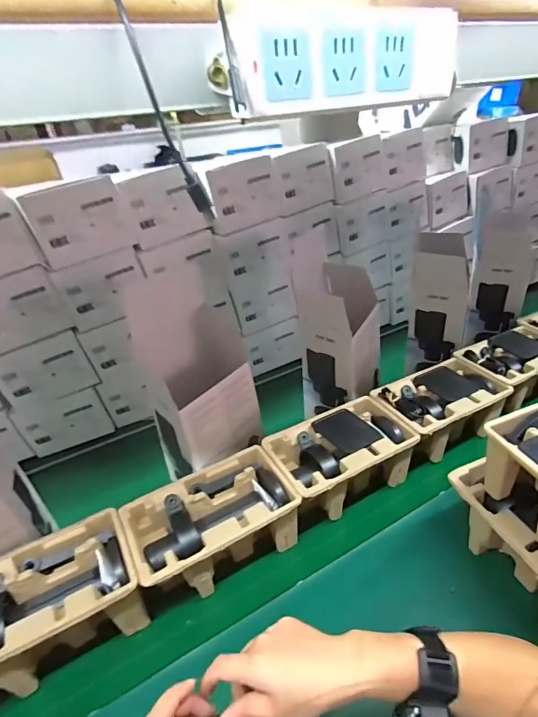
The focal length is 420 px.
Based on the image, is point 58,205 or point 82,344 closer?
point 58,205

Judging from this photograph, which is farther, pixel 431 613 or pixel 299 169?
pixel 299 169

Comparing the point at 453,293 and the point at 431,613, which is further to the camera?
the point at 453,293

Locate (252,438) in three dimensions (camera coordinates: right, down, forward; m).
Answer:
(-0.025, 0.146, 0.729)

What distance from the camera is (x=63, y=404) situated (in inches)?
33.61

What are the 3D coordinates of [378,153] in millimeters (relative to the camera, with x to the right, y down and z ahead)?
(266, -474, 1012)

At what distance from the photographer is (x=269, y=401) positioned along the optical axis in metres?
1.055

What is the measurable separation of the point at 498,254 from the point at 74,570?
1009 mm

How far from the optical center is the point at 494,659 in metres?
0.324

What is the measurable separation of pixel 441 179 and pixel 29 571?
122.0cm

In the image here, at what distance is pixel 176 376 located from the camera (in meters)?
0.712

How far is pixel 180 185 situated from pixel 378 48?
0.580 m

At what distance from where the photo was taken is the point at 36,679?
0.507 m

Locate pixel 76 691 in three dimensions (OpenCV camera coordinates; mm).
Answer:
(-240, 421, 510)

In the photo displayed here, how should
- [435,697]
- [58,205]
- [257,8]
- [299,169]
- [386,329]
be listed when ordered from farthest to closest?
[386,329] → [299,169] → [58,205] → [435,697] → [257,8]

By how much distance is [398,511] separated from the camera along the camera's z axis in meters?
0.634

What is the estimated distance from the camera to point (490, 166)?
46.65 inches

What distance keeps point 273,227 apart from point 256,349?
273 mm

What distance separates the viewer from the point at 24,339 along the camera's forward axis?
2.583ft

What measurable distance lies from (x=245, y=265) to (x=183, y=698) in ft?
2.493

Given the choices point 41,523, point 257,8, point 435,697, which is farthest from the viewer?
point 41,523

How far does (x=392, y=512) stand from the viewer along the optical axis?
2.084 ft

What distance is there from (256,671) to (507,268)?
0.952m
